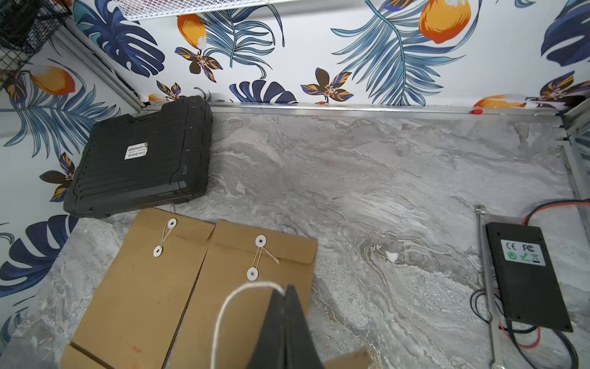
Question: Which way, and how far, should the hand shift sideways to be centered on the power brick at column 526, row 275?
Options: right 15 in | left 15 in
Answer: right 15 in

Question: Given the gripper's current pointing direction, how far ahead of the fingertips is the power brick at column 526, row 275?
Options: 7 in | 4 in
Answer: 7 in

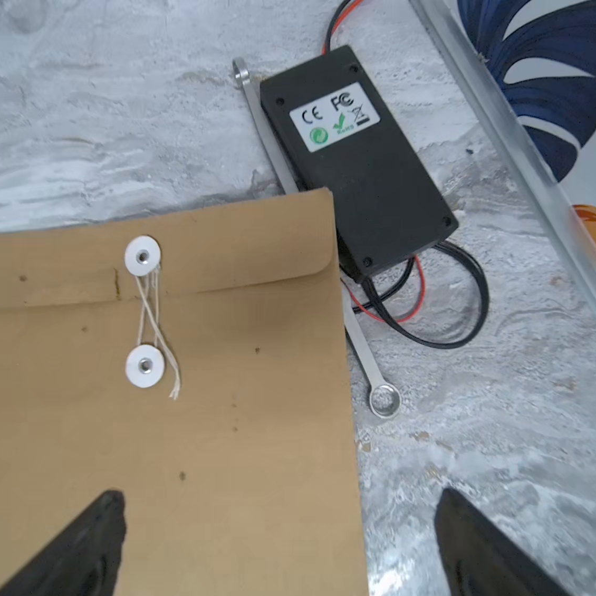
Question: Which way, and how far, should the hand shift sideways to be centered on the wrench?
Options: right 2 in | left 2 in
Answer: right 2 in

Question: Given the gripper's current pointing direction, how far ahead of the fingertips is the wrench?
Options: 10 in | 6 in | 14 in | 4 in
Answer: 4 in

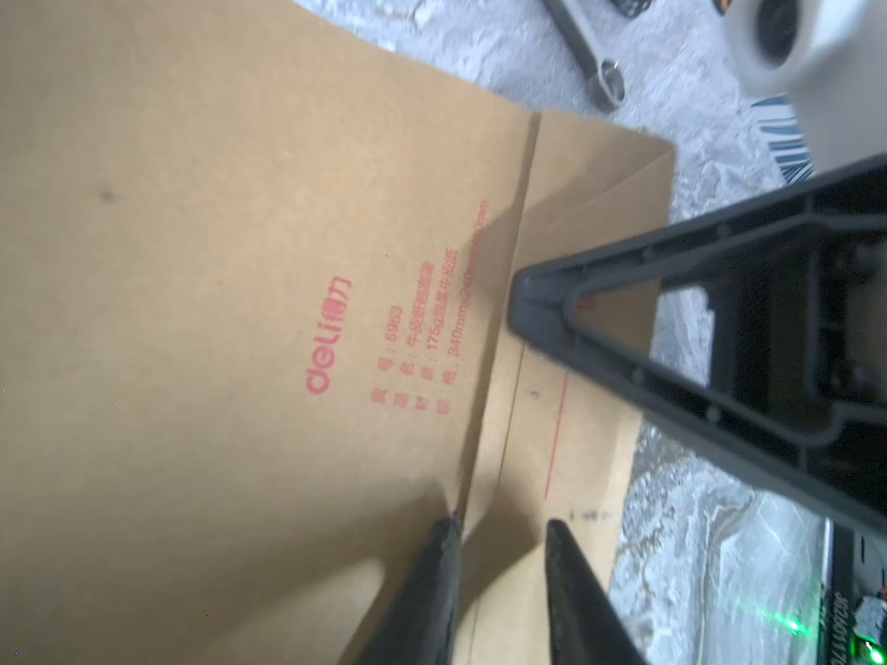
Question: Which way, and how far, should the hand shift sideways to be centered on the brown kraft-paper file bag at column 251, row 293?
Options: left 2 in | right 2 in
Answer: left 2 in

